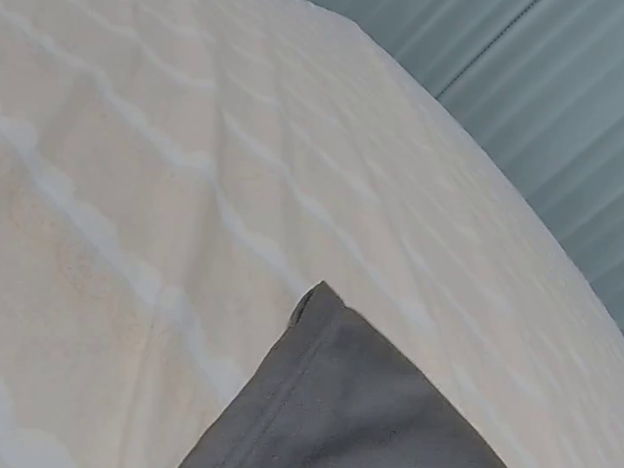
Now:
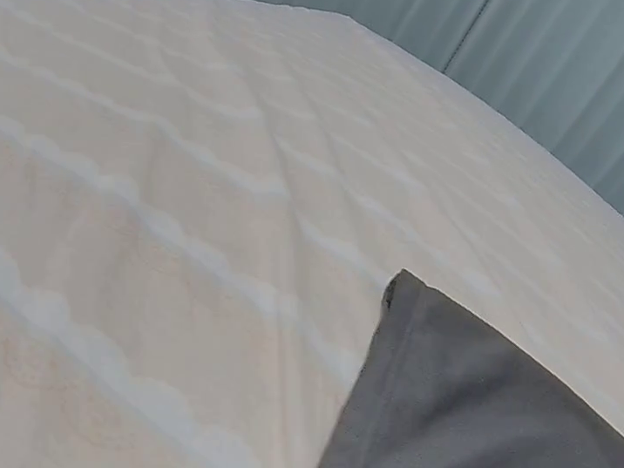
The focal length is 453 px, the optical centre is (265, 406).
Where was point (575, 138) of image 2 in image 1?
[555, 187]
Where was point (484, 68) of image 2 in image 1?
[480, 102]
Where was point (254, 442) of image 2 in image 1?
[81, 456]
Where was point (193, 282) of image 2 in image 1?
[63, 253]
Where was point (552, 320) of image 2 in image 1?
[487, 365]
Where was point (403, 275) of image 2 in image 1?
[321, 288]
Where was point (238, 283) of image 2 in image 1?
[119, 263]
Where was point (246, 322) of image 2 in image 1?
[114, 309]
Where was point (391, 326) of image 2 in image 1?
[293, 343]
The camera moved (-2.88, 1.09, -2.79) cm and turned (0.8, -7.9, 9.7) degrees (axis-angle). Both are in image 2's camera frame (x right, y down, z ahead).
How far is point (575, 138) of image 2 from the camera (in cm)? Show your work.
Match in image 1: (555, 187)
Lens distortion: too large to triangulate
Depth by eye ~ 107.9 cm
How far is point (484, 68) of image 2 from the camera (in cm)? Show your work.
Match in image 1: (480, 102)
Lens distortion: too large to triangulate
Depth by eye ~ 107.0 cm
